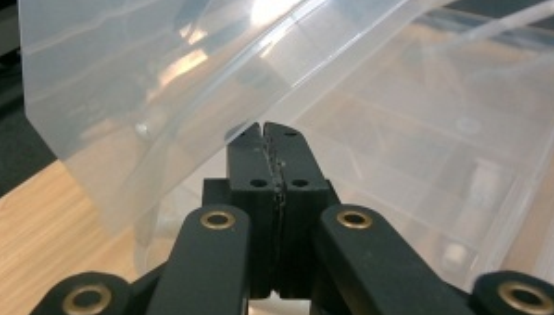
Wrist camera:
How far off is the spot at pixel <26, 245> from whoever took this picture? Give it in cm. 33.7
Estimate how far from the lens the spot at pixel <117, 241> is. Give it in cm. 34.3
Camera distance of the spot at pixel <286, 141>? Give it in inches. 4.8
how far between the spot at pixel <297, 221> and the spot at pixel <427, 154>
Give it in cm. 34.8
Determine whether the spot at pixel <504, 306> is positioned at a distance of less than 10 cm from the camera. Yes
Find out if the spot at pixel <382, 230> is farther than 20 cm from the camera No
